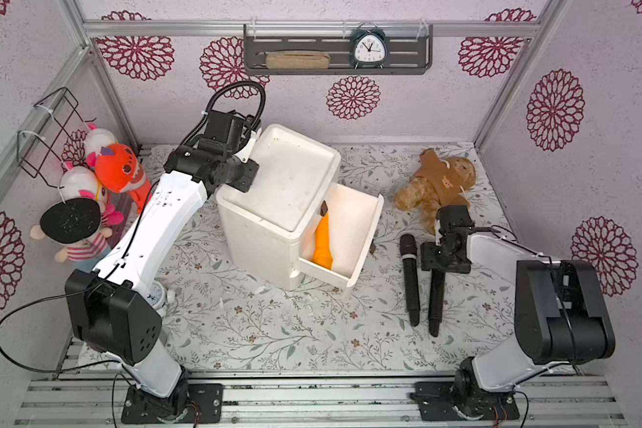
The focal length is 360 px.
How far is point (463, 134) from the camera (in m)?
1.26
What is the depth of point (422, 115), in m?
1.21
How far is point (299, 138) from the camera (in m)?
0.89
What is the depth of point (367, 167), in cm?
118.5
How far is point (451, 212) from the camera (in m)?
0.79
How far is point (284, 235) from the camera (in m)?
0.73
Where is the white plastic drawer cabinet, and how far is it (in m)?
(264, 228), 0.737 m
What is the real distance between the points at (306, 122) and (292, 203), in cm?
49.9
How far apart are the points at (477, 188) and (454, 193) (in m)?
0.13
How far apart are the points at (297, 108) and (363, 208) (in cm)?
43.5
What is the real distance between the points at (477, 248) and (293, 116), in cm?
72.3
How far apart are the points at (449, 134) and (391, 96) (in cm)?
28.5
